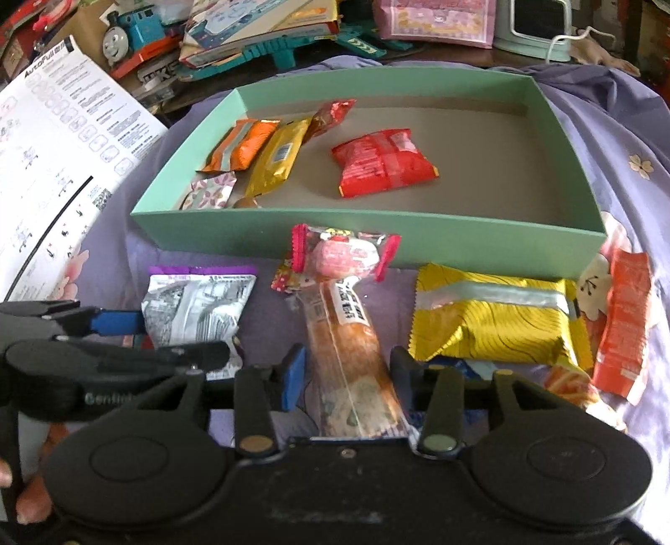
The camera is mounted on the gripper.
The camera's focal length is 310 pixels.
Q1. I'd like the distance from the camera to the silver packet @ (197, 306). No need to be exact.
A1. Maybe 19 cm.

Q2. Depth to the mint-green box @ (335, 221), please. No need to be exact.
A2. Somewhere near 19 cm.

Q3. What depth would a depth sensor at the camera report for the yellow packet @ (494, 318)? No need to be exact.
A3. The depth is 16 cm.

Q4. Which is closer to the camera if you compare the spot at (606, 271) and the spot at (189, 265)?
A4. The spot at (606, 271), by the look of it.

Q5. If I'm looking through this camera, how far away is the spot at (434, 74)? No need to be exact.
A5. The spot at (434, 74) sits about 29 cm away.

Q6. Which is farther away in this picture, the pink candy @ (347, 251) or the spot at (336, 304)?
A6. The pink candy @ (347, 251) lies farther out.

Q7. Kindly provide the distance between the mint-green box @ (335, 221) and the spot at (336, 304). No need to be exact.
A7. Looks like 6 cm.

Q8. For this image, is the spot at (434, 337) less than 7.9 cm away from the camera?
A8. Nope.

